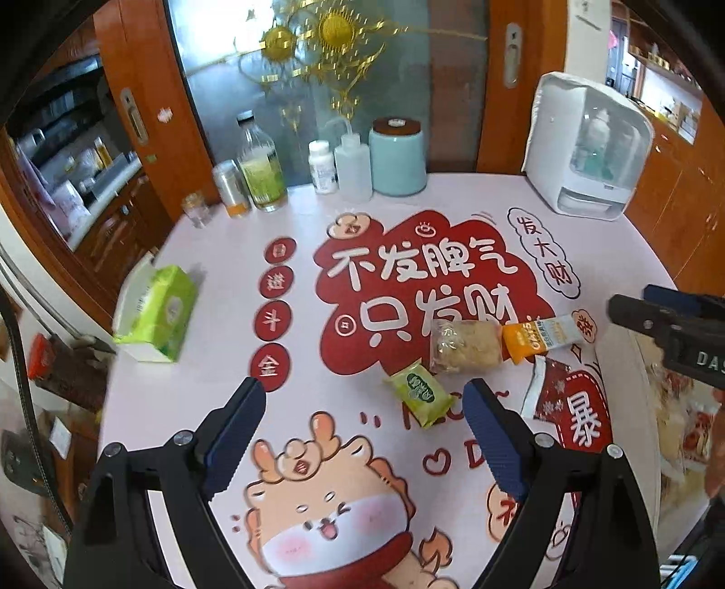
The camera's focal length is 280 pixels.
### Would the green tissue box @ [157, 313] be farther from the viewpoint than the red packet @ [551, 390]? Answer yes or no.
yes

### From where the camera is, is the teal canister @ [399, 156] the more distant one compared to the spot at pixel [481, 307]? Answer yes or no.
yes

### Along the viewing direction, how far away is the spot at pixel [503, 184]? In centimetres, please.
51.5

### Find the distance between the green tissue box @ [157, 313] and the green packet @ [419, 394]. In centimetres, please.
34.1

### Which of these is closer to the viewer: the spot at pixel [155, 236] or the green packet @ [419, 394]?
green packet @ [419, 394]

